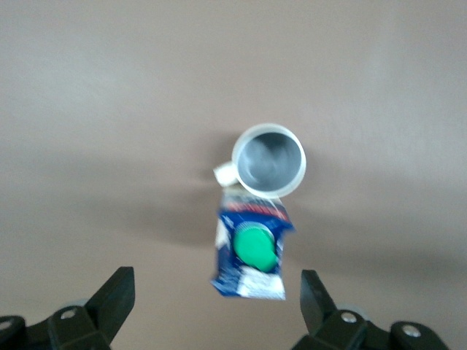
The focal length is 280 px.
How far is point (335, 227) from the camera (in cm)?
41.9
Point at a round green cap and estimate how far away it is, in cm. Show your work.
Position in the image: (255, 249)
Edges: (248, 222), (259, 270)
Apparent size = √((259 − 248)² + (270 − 222)²) = 49 px
Actual size ≈ 4.7 cm
Depth = focal length × actual size / apparent size = 280 × 4.7 / 49 = 26.9 cm
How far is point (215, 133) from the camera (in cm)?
40.9
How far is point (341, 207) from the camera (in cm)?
41.5
